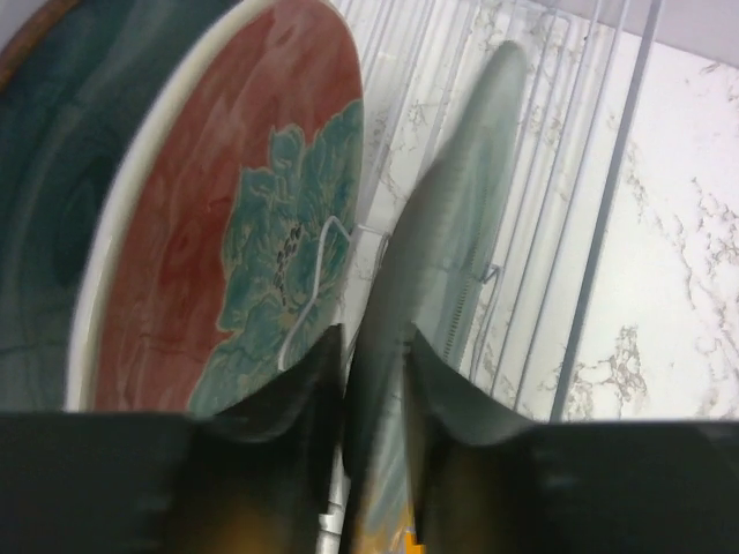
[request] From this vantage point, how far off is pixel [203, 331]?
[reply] around 6.4in
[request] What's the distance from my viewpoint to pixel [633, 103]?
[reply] around 13.3in
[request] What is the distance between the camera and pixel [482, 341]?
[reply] around 12.3in
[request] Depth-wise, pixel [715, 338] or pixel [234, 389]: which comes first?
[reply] pixel [234, 389]
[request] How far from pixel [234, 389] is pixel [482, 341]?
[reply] around 6.9in
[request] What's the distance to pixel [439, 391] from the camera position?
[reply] around 3.5in
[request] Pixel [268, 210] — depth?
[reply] around 7.5in
